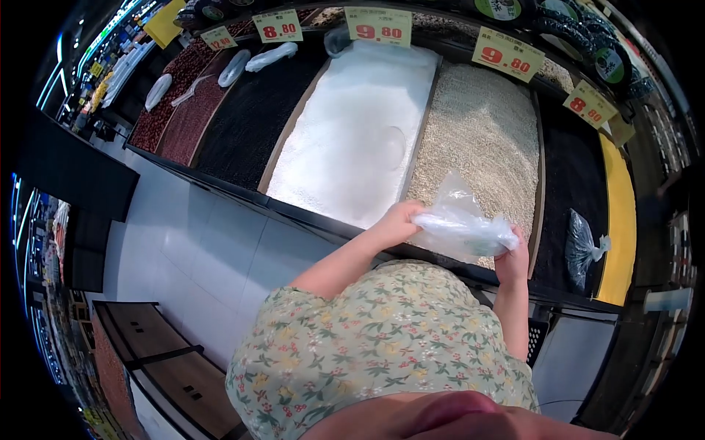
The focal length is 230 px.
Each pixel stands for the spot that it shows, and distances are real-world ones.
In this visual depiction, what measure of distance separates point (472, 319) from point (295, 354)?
0.226 m

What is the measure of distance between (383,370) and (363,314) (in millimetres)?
81

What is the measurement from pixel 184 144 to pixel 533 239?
4.607 ft

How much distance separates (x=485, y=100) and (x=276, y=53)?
0.748m

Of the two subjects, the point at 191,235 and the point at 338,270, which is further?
the point at 191,235

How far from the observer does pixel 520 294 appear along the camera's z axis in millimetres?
324

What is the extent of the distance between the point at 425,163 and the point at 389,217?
268 mm

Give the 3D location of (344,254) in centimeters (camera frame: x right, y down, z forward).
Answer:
(-2.9, 7.2, 39.6)

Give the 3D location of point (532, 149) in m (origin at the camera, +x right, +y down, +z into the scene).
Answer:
(0.565, -0.213, 0.562)

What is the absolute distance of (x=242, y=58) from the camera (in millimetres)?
766

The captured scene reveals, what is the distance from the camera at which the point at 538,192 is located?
52.2 centimetres

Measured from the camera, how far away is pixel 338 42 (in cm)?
71.0

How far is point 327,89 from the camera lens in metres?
0.672

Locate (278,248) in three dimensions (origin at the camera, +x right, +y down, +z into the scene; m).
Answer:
(-0.562, 0.233, 1.464)

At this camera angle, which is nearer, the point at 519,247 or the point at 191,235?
the point at 519,247

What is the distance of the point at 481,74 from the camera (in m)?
0.602

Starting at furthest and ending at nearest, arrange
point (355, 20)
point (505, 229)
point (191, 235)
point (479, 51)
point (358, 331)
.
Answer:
point (191, 235) > point (355, 20) > point (479, 51) > point (505, 229) > point (358, 331)

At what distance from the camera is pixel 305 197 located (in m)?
0.616

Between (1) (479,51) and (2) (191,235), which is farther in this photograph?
(2) (191,235)

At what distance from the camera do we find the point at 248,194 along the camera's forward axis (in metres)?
0.652

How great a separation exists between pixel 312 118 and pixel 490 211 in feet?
1.959

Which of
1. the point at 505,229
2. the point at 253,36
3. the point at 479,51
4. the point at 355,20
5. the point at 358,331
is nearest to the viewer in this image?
the point at 358,331

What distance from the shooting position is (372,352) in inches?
7.43
